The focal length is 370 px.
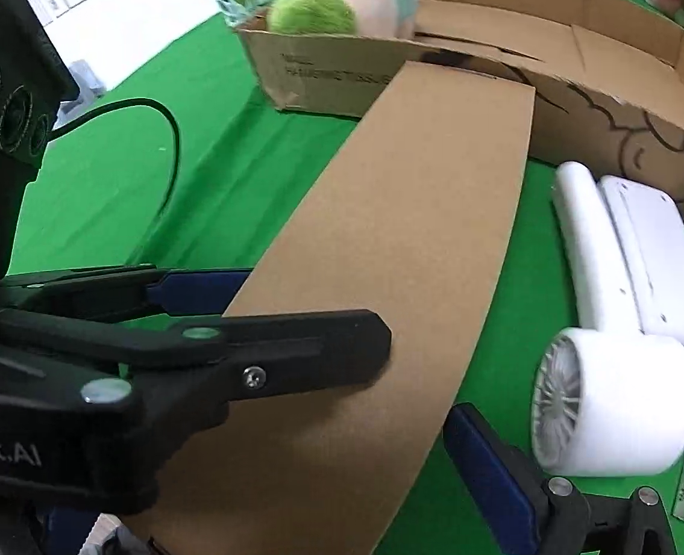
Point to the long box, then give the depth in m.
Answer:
(408, 241), 0.137 m

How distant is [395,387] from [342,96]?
0.221m

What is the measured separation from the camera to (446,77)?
187mm

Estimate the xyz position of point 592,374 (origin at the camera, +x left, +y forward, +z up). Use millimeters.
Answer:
(-91, 106, -32)

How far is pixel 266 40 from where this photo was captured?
0.733 ft

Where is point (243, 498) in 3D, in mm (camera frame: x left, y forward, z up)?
(29, 97, -69)

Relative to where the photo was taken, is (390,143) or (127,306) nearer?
(127,306)

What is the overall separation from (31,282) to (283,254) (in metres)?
0.094

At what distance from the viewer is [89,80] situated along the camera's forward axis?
6.890 ft

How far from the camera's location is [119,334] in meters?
0.065

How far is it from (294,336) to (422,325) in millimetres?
50

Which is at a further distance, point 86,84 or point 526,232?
point 86,84

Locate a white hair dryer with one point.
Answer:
(613, 404)

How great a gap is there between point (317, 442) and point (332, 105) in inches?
9.54

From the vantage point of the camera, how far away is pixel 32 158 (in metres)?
0.078

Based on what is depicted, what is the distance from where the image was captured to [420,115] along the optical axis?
172 mm

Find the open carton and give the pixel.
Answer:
[589, 31]

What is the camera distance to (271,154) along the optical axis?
0.266 metres

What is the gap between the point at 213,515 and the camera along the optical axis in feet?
0.310

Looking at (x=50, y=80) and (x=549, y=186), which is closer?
(x=50, y=80)
